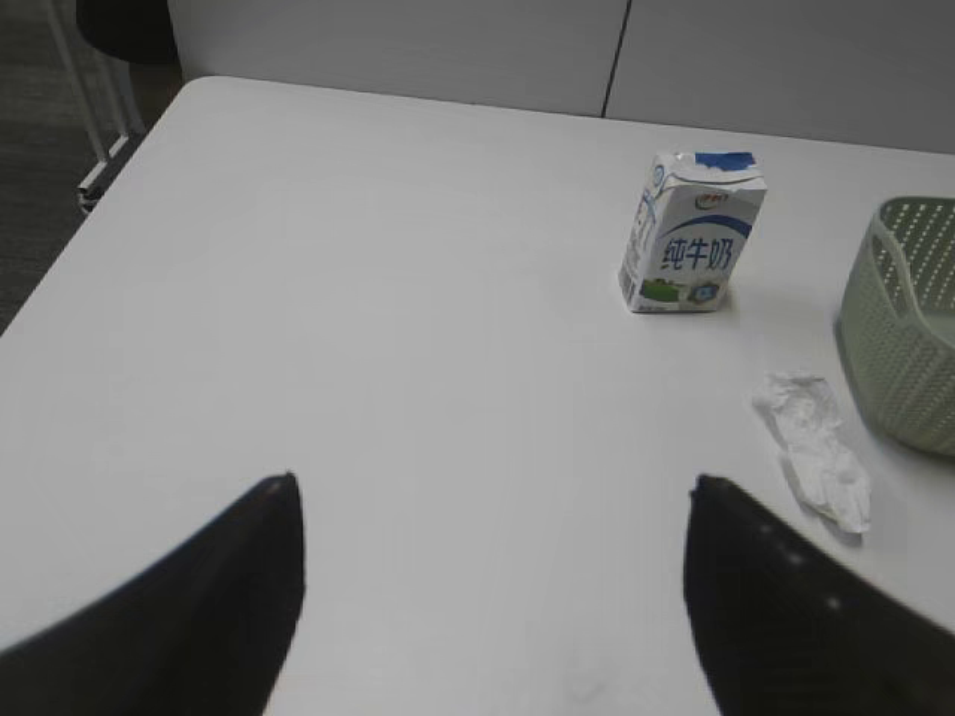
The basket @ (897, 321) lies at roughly 41.9 centimetres from the camera.
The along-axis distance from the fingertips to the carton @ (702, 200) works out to 35.6 centimetres.
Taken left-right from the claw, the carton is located 13.2 centimetres right.
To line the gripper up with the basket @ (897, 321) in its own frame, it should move 23.2 centimetres right and 6.6 centimetres down.
